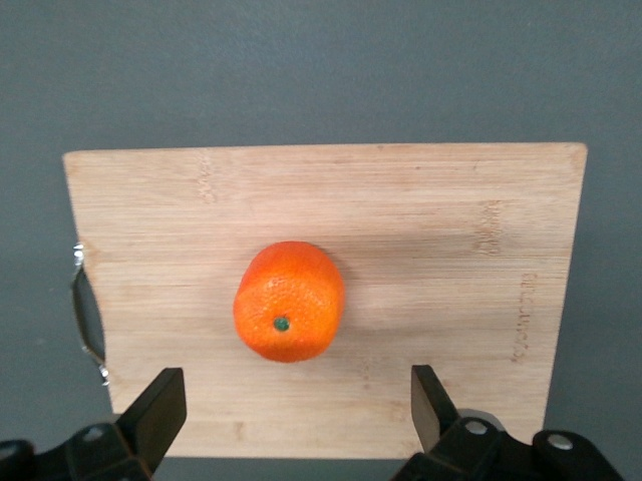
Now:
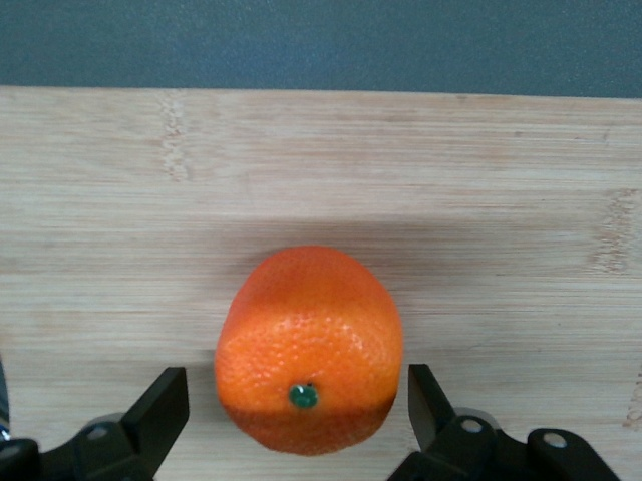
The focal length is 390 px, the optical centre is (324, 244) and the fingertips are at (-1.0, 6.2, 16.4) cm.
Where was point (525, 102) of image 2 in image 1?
[420, 148]
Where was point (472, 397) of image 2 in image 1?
[405, 341]
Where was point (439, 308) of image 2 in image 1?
[377, 280]
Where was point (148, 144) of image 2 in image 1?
[190, 181]
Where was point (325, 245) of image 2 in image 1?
[300, 240]
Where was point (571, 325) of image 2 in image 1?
[467, 290]
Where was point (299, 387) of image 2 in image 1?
[278, 319]
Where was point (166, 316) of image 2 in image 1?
[202, 288]
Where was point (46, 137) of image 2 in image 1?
[130, 179]
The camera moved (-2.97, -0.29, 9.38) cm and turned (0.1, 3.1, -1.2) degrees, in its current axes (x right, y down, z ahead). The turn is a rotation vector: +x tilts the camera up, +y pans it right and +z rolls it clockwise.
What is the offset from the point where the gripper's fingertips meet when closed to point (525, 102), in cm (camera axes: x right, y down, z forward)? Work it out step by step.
Match in image 1: (420, 148)
Lens distortion: small
With the camera's turn undone = (420, 148) rotated by (-0.1, -3.1, 1.2) degrees = (400, 152)
Shift in x = 400 - 525 = -125 px
Pixels from centre = 400 - 324 = 76 px
Depth = (focal length · move right - pixels from centre · move ahead) / shift = (390 · (-2.97) - 76 · 9.38) / (-125) = (-1158.3 - 712.88) / (-125) = -1871.18 / (-125) = 15.0 cm
Right of the camera = (x - centre x) · depth / focal length = (525 - 324) · 15.0 / 390 = 7.7 cm
Down from the camera = (y - centre y) · depth / focal length = (102 - 244) · 15.0 / 390 = -5.5 cm
Offset = (right, down, depth) - fingertips = (7.7, -5.5, 15.0) - (-1.0, 6.2, 16.4) = (8.7, -11.7, -1.4) cm
Between the fingers? no
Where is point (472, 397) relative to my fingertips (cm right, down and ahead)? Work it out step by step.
Match in image 1: (405, 341)
Lens distortion: small
With the camera's turn undone = (405, 341) rotated by (-0.1, -3.1, 1.2) degrees = (381, 342)
Shift in x = 381 - 472 = -91 px
Pixels from centre = 381 - 324 = 57 px
Depth = (focal length · move right - pixels from centre · move ahead) / shift = (390 · (-2.97) - 57 · 9.38) / (-91) = (-1158.3 - 534.66) / (-91) = -1692.96 / (-91) = 18.6 cm
Right of the camera = (x - centre x) · depth / focal length = (472 - 324) · 18.6 / 390 = 7.1 cm
Down from the camera = (y - centre y) · depth / focal length = (397 - 244) · 18.6 / 390 = 7.3 cm
Offset = (right, down, depth) - fingertips = (7.1, 7.3, 18.6) - (-1.0, 6.2, 16.4) = (8.1, 1.1, 2.2) cm
Between the fingers? no
